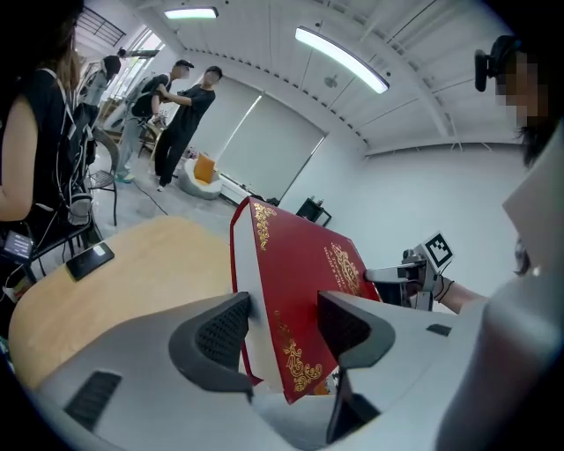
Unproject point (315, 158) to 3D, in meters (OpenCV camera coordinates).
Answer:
(0.758, -1.553, 2.671)

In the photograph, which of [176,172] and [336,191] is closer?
[176,172]

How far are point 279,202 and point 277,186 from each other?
1.257ft

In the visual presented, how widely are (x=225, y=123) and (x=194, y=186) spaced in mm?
1782

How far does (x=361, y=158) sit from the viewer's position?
2.618 m

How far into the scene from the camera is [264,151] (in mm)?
2735

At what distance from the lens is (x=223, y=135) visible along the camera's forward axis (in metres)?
2.547

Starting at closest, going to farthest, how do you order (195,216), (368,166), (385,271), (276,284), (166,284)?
1. (276,284)
2. (385,271)
3. (166,284)
4. (195,216)
5. (368,166)

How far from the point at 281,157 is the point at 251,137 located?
32.32 inches

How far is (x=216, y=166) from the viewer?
109.18 inches

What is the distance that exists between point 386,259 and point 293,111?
337.8 centimetres

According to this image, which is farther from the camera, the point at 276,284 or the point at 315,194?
the point at 315,194

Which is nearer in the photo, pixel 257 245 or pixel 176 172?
pixel 257 245

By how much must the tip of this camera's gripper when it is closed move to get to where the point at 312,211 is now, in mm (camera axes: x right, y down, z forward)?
(630, -402, 2574)

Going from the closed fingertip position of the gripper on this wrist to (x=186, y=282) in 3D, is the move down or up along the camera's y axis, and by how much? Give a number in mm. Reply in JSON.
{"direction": "down", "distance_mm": 144}

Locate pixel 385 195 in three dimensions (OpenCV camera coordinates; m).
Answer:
(1.604, -0.520, 1.715)

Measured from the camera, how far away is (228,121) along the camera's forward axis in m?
2.457

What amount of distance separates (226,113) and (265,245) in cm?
374.4

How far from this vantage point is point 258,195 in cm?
303.3

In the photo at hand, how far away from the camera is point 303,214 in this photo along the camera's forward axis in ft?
8.897

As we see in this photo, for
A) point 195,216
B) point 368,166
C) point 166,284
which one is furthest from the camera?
point 368,166

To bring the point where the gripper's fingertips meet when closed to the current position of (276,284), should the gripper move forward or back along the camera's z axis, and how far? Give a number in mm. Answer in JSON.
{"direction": "back", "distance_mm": 22}

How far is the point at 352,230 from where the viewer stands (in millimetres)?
2023

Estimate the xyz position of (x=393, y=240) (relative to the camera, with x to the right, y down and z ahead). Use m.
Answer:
(1.310, 0.132, 1.286)

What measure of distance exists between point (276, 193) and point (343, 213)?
1545 mm

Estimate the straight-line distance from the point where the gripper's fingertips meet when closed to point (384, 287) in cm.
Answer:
26.6

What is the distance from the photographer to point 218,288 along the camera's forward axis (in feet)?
1.592
